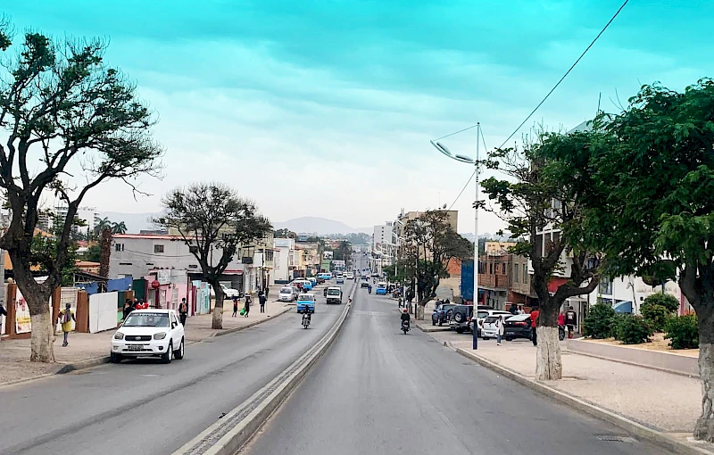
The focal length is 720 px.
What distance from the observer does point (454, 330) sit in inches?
2104

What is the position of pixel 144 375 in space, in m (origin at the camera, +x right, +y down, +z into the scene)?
(-5.73, 3.98, 19.50)

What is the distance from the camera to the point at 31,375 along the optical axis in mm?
17828

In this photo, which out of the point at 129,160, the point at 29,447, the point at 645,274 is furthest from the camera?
the point at 129,160

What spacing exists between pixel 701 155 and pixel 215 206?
35186 mm

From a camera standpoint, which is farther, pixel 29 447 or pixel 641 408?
pixel 641 408

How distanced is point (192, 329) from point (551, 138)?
34.9m

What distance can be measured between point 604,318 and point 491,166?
14072 mm

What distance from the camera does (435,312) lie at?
60.0 metres

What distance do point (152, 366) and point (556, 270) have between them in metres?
13.2

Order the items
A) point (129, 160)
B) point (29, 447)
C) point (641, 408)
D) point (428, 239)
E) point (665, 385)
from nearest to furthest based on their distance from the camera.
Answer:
point (29, 447) → point (641, 408) → point (665, 385) → point (129, 160) → point (428, 239)

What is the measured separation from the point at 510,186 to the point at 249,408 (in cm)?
1037

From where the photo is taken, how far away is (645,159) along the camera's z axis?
10.4m

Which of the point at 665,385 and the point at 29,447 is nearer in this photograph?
the point at 29,447

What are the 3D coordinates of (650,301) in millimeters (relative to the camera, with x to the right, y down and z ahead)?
(11962, 3041, 29531)

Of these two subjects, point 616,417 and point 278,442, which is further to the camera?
point 616,417

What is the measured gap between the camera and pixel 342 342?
39.0 m

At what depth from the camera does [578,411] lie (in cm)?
1482

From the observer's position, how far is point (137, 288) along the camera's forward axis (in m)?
45.2

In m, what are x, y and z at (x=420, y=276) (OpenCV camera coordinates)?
(5.92, 4.52, 67.19)

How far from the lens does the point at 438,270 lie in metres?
66.2

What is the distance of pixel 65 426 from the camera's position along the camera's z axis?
1088 cm

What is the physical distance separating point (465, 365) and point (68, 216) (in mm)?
15131
